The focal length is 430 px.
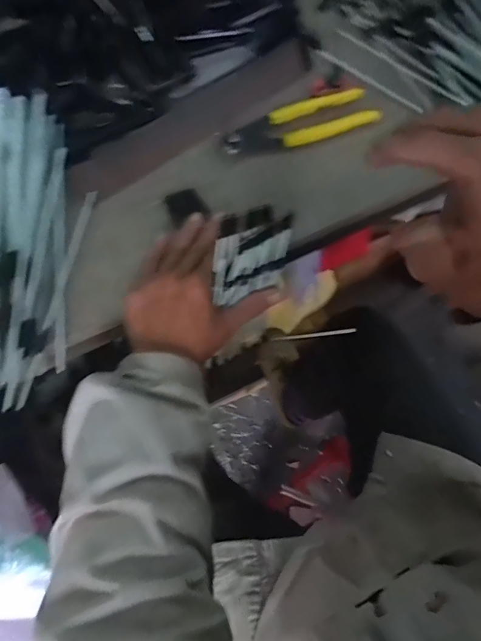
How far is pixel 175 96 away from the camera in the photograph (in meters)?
0.45

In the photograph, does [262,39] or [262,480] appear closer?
[262,39]

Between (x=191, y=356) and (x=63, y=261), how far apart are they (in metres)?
0.14

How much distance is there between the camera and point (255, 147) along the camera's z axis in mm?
420

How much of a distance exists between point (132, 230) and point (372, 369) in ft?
1.29

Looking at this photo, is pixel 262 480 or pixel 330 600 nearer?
pixel 330 600

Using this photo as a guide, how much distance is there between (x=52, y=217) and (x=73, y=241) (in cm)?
2.7

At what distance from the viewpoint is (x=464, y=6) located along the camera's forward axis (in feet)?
1.47

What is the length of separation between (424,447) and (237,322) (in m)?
0.32

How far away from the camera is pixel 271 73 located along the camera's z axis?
0.47 meters

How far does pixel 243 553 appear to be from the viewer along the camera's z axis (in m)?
0.46

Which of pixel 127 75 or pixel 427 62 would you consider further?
pixel 427 62

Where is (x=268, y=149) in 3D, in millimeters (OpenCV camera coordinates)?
(27, -168, 422)

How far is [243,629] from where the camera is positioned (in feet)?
1.41

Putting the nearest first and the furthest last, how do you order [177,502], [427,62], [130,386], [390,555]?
[177,502]
[130,386]
[390,555]
[427,62]

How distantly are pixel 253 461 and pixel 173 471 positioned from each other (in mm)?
856

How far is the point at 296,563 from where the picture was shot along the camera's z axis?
0.42m

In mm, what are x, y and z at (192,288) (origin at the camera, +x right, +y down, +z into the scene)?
(-37, -25, 330)

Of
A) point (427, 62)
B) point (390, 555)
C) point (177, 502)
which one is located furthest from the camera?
point (427, 62)

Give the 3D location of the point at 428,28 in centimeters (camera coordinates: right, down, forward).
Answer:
(21.3, -33.1, 48.6)

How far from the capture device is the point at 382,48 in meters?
0.50

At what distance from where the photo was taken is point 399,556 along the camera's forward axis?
34.4 cm

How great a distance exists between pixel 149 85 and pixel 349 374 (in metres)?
0.46
